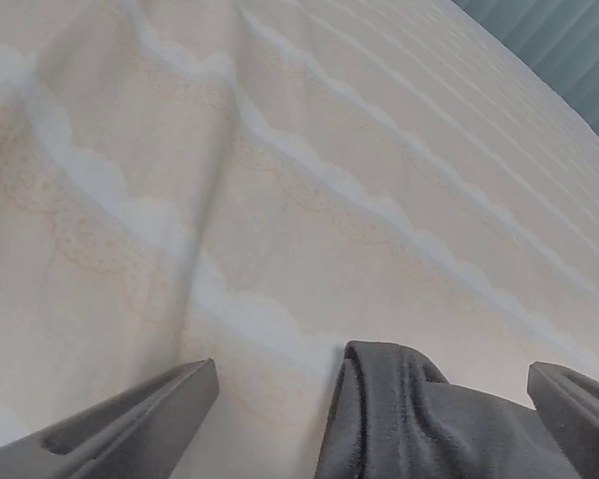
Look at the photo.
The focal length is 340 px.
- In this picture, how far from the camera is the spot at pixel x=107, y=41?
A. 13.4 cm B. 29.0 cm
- A
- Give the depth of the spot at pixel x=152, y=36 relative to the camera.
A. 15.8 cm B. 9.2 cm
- A
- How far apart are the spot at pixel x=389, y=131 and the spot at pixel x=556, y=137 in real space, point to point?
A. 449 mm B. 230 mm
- A
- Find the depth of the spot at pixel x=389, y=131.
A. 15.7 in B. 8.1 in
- B
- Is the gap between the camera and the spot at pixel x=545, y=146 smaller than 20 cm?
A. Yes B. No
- B
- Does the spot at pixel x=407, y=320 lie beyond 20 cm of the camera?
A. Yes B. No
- B
